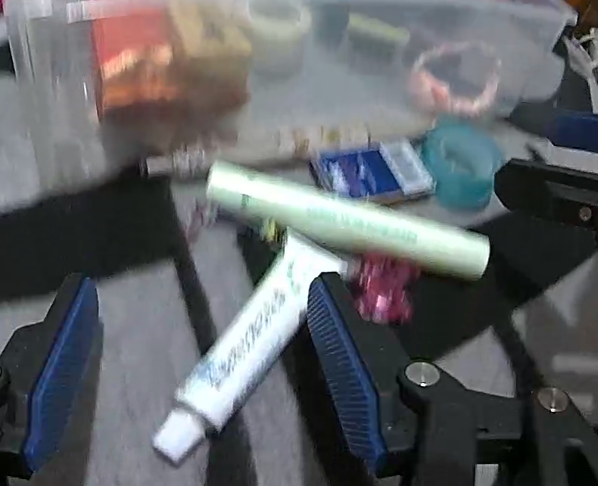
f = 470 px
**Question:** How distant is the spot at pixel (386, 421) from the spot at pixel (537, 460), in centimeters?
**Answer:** 2.9

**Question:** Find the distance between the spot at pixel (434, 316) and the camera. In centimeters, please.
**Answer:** 16.2

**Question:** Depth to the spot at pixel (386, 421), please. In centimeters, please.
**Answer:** 7.7

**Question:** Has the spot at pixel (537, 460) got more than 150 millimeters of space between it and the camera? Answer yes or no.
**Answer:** No

